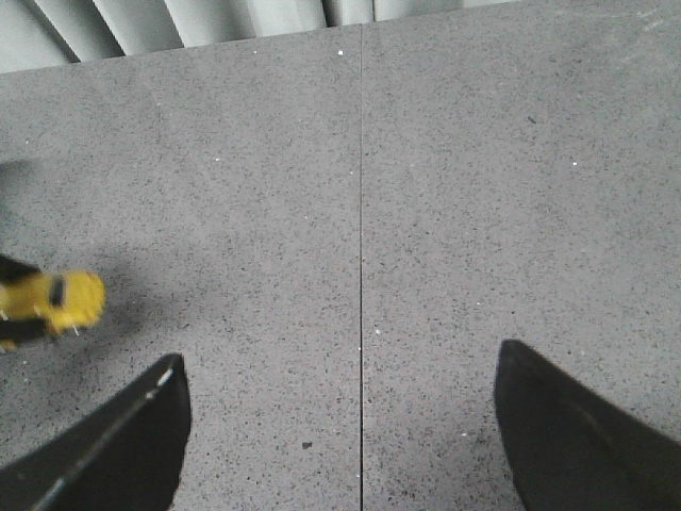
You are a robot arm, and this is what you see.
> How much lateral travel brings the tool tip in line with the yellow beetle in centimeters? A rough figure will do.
22 cm left
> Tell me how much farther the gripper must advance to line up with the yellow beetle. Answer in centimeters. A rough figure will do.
24 cm
